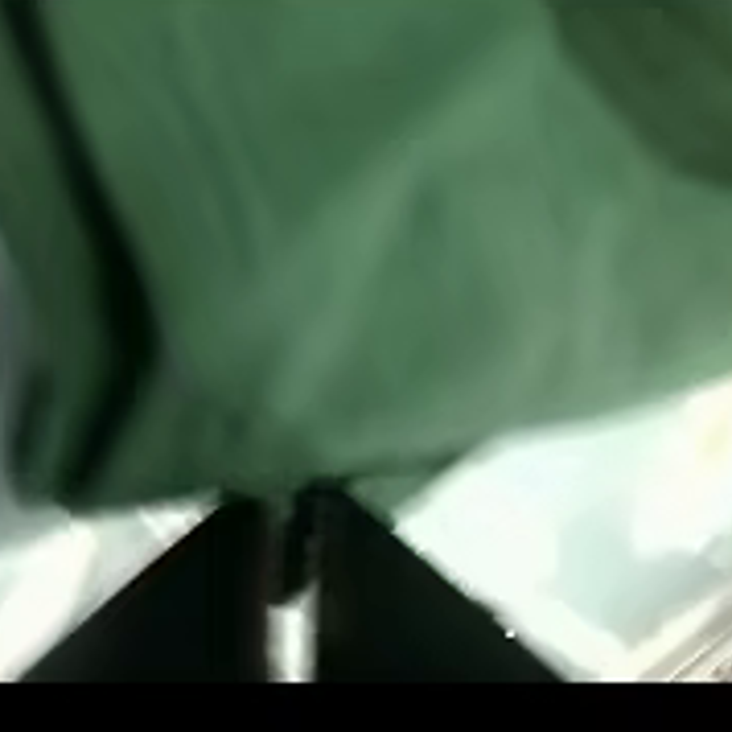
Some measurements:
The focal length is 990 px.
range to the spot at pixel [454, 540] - 0.22 m
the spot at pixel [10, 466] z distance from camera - 0.12 m
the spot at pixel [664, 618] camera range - 0.39 m
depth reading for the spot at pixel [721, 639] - 0.49 m
